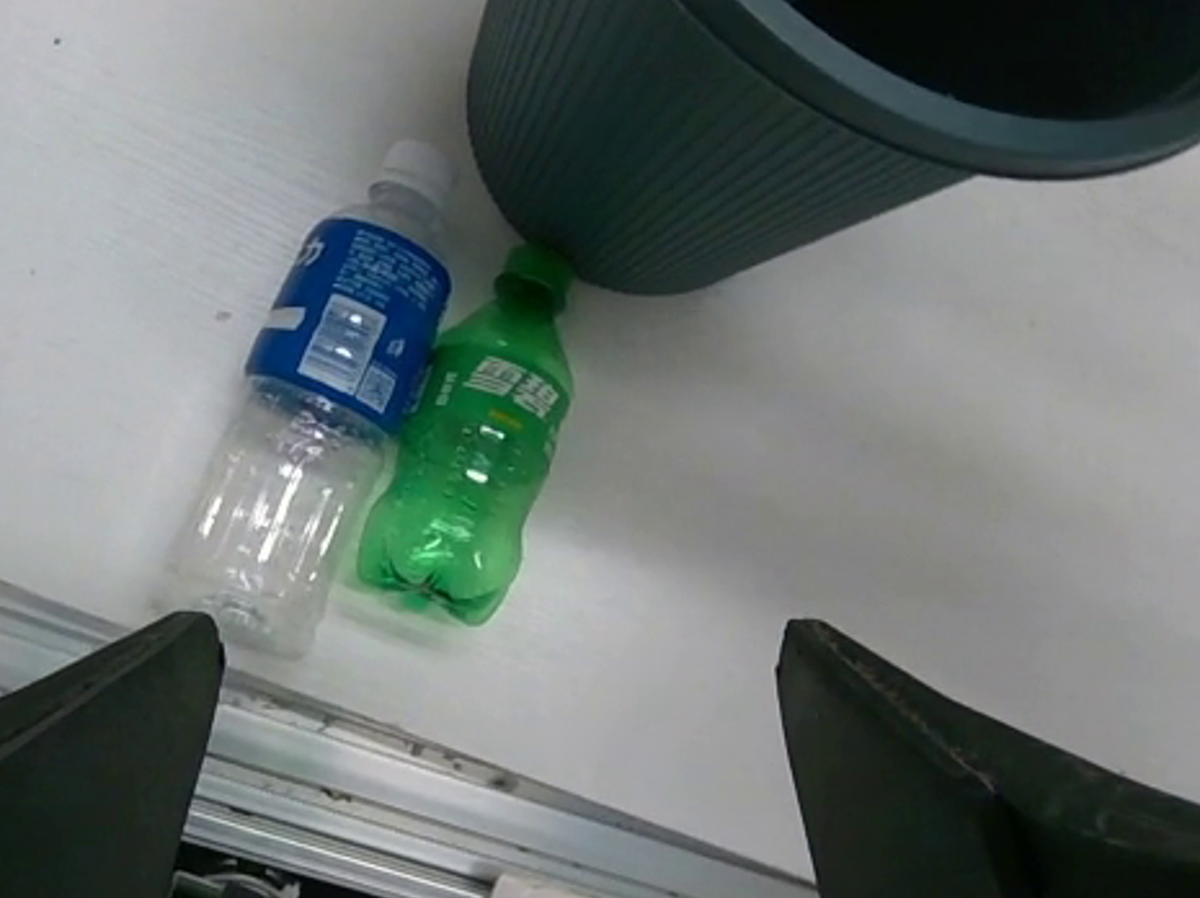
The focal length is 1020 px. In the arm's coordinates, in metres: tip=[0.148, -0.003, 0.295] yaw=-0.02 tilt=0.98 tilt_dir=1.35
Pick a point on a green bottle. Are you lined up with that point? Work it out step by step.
Green bottle: at (478, 439)
Spot straight below the gripper: (327, 610)
Gap right in the picture: about 0.051 m
Gap up in the picture: about 0.065 m
Picture right, in the arm's axes = (cos(yaw), sin(yaw)) = (cos(-0.02), sin(-0.02)) = (1.000, -0.020)
Picture up, in the arm's axes = (-sin(yaw), cos(yaw)) = (0.020, 1.000)
Move = gap right * picture right + gap up * picture up = 0.051 * (1.000, -0.020) + 0.065 * (0.020, 1.000) = (0.052, 0.064) m
Goal = tip + move = (0.148, -0.003) + (0.052, 0.064) = (0.200, 0.061) m
Distance to move = sqrt(0.052^2 + 0.064^2) = 0.082 m
Lined up (within 0.02 m)? 0.082 >= 0.02, so no
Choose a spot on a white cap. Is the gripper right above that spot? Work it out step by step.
White cap: at (414, 166)
Spot straight below the gripper: (327, 610)
Gap right in the picture: about 0.026 m
Gap up in the picture: about 0.176 m
Picture right, in the arm's axes = (cos(yaw), sin(yaw)) = (cos(-0.02), sin(-0.02)) = (1.000, -0.020)
Picture up, in the arm's axes = (-sin(yaw), cos(yaw)) = (0.020, 1.000)
Move = gap right * picture right + gap up * picture up = 0.026 * (1.000, -0.020) + 0.176 * (0.020, 1.000) = (0.030, 0.175) m
Goal = tip + move = (0.148, -0.003) + (0.030, 0.175) = (0.178, 0.172) m
Distance to move = sqrt(0.030^2 + 0.175^2) = 0.178 m
Lined up (within 0.02 m)? 0.178 >= 0.02, so no
